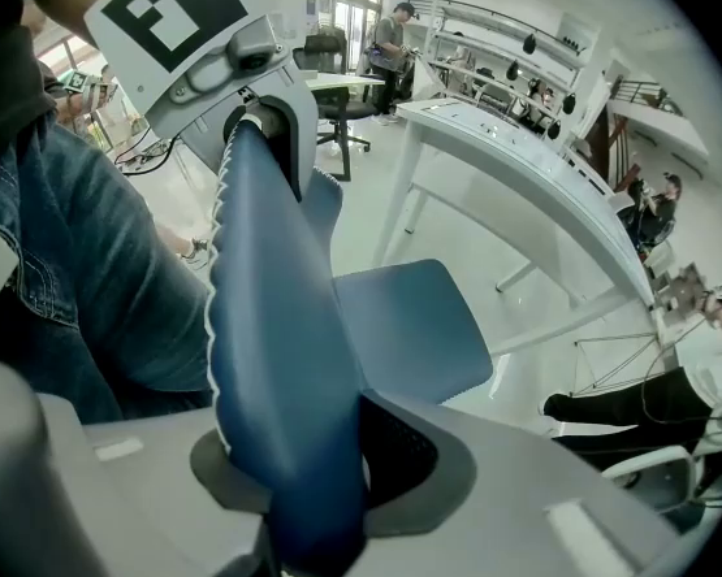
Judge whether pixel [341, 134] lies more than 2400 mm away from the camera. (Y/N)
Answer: N
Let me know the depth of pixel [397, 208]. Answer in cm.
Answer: Close to 60.7 cm.
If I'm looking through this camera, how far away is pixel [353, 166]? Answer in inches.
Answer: The depth is 62.0 in.
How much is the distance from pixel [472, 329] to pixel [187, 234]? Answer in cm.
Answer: I'd say 185.0 cm.
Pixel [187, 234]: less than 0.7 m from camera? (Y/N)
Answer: N
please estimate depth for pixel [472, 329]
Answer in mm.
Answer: About 500 mm.
